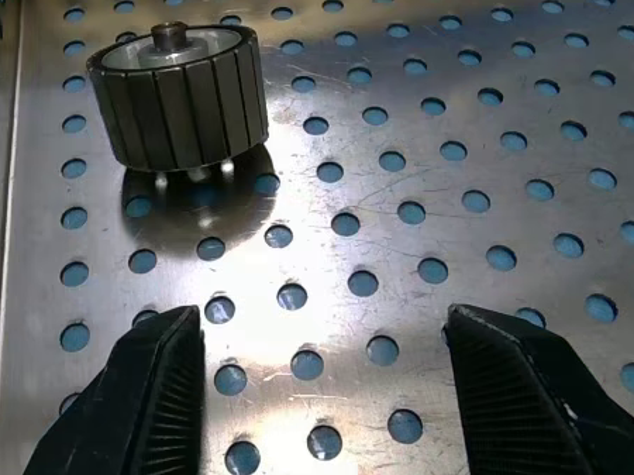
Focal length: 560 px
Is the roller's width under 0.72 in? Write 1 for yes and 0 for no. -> 0
